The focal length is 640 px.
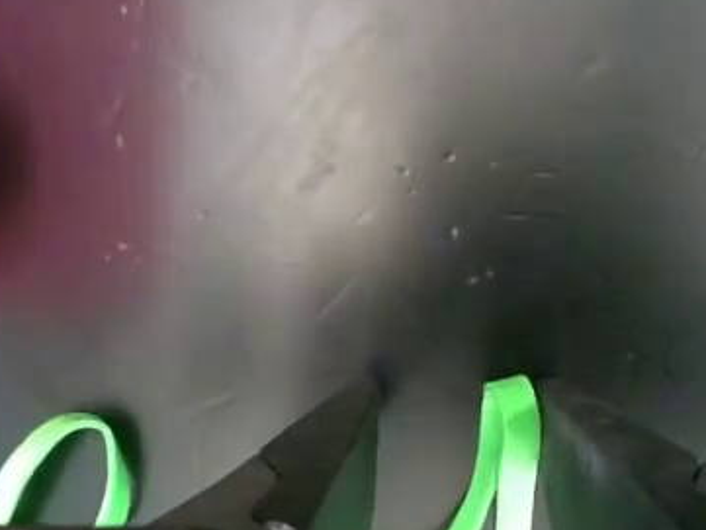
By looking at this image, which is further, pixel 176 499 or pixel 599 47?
pixel 176 499

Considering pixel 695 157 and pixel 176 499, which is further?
pixel 176 499

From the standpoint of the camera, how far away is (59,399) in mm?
125

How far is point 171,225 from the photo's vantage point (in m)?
0.12

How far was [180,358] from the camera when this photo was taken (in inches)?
4.71

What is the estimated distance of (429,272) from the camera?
11.0cm

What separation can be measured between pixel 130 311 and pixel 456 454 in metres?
0.07

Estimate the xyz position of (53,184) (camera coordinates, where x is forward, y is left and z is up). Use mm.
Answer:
(119, 54, 14)

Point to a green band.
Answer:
(476, 513)

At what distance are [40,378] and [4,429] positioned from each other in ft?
0.05

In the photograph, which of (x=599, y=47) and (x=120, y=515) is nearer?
(x=599, y=47)

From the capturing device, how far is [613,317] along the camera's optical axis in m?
0.11

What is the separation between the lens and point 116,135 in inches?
4.55

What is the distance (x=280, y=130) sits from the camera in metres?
0.11

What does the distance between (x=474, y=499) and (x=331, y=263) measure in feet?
0.16

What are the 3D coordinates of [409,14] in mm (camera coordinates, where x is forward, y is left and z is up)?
(105, -9, 40)

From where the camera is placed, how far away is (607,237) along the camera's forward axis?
10.4cm
